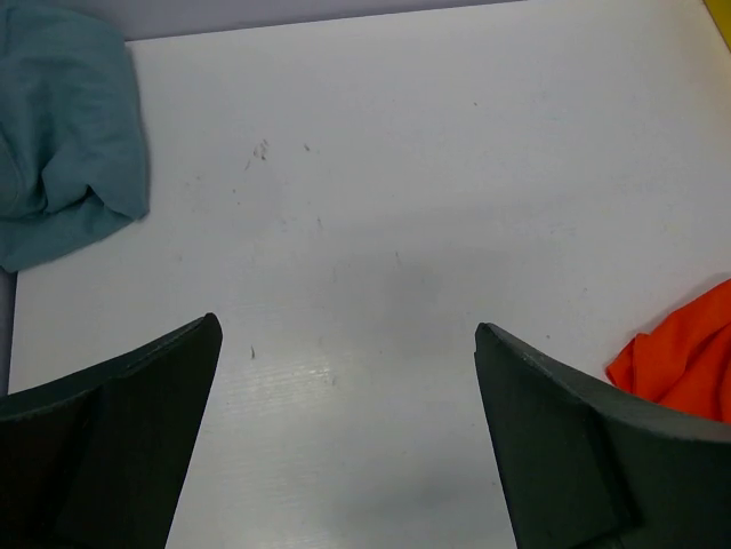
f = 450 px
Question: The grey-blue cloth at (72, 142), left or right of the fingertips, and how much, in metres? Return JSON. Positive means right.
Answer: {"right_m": -0.291}

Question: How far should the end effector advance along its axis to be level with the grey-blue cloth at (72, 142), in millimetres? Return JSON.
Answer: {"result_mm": 303}

